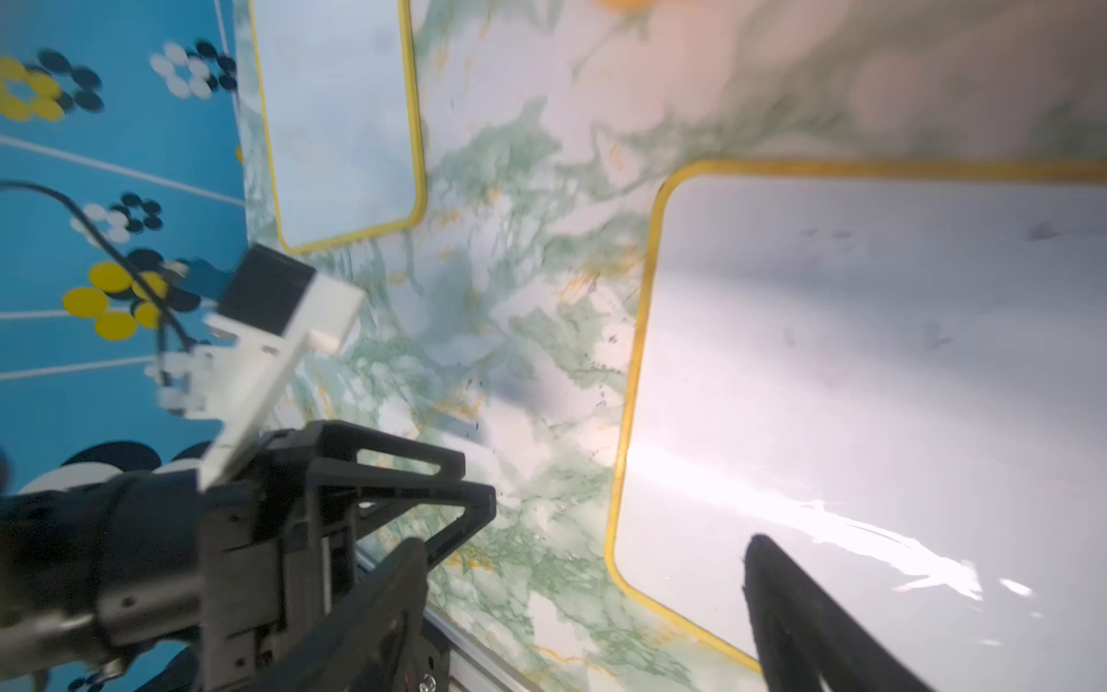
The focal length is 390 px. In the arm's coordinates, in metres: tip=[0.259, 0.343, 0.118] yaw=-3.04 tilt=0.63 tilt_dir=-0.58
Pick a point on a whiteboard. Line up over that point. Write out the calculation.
Whiteboard: at (866, 397)
Going straight down, the gripper lands at: (680, 436)
Offset right in the picture ≈ 0.071 m
Offset up in the picture ≈ 0.026 m
Picture right, in the arm's axes = (cos(yaw), sin(yaw)) = (cos(-3.04), sin(-3.04)) = (-0.995, -0.101)
Picture up, in the arm's axes = (-sin(yaw), cos(yaw)) = (0.101, -0.995)
Move = offset right × picture right + offset up × picture up = 0.071 × (-0.995, -0.101) + 0.026 × (0.101, -0.995) = (-0.068, -0.033) m
New position = tip + move = (0.259, 0.343) + (-0.068, -0.033) = (0.191, 0.310) m
Distance to move = √((-0.068)² + (-0.033)²) = 0.076 m
Lined up to begin with (within 0.02 m)? 0.076 ≥ 0.02, so no
